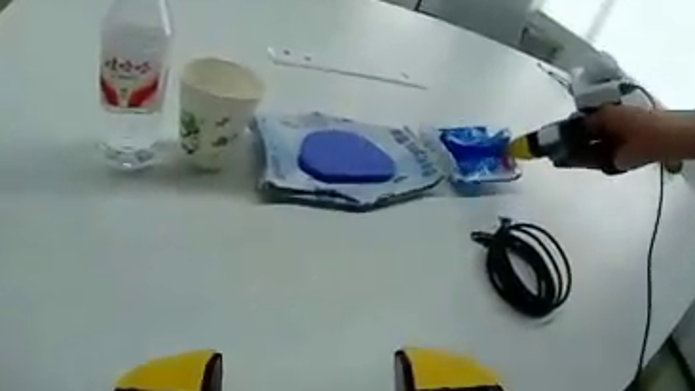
- To slide the paper cup until it touches the blue disc, which way, right or left, must the paper cup be pushed as seen in the image?
- right
- A box must be placed so both the blue disc and the paper cup are to its left in the image. Which one should it sit just beside, the paper cup or the blue disc?
- the blue disc
